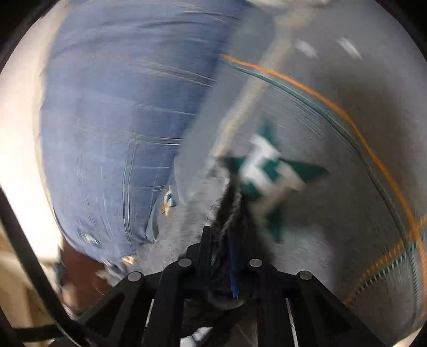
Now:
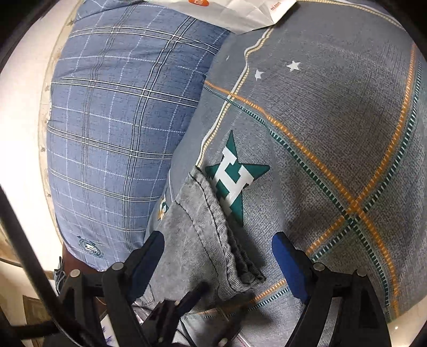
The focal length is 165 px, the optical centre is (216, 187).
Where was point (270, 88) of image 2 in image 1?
[322, 67]
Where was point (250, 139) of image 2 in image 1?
[297, 128]
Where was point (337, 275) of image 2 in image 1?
on the gripper
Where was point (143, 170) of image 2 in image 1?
[145, 157]
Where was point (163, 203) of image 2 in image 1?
[168, 195]
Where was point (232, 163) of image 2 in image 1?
[267, 157]
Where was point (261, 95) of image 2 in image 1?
[311, 74]
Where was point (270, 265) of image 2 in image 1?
hidden
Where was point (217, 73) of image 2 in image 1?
[241, 46]
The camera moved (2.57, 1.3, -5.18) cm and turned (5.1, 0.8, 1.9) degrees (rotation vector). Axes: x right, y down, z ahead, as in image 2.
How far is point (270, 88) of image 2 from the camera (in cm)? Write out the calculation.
In image 1: (322, 67)
Lens distortion: too large to triangulate
Estimated depth ≈ 15.2 cm
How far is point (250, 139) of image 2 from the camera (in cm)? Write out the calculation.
In image 1: (297, 128)
Lens distortion: too large to triangulate
Estimated depth ≈ 17.5 cm
